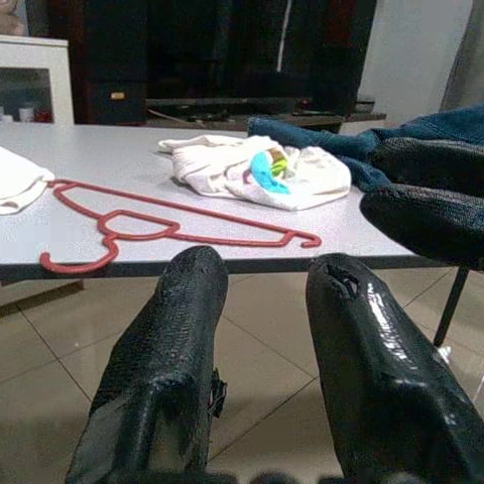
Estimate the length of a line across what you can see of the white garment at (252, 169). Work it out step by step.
Real span ≈ 25.8 cm
Endpoints: (173, 155), (349, 186)
Apparent span = √((349 - 173)² + (186 - 155)²) = 179 px
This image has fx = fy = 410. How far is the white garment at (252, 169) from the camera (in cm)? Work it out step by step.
Depth = focal length × real span / apparent span = 410 × 25.8 / 179 = 59.1 cm
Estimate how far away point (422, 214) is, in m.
0.159
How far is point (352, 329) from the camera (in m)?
0.069
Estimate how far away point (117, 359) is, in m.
0.065
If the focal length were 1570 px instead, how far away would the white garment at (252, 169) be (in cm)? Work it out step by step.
Depth = focal length × real span / apparent span = 1570 × 25.8 / 179 = 226.3 cm
